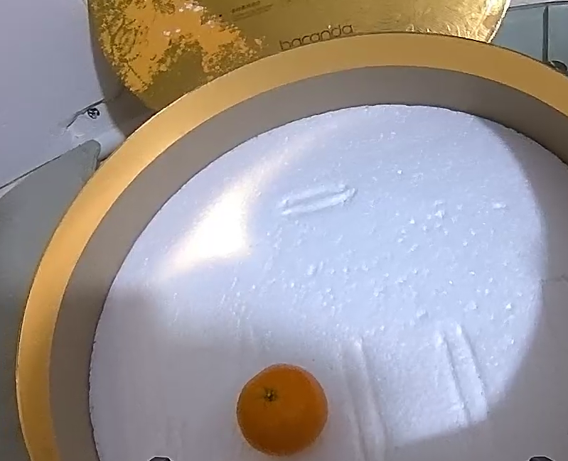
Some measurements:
Camera distance of point column 383, row 18? Roughly is fine. Write numbers in words. Thirty-eight centimetres.
Under 27 centimetres from the camera, point column 215, row 29? (yes/no) No.
Distance of point column 52, row 147 from the lens? Roughly is fine. Write numbers in words. Fifty-four centimetres.
Based on this photo, what's the distance between point column 238, row 86 and point column 8, row 377? Roughly is fine. Write numbers in words. Twenty-six centimetres.
Say which is more distant from the camera: point column 8, row 377 or point column 261, row 52. Point column 261, row 52.
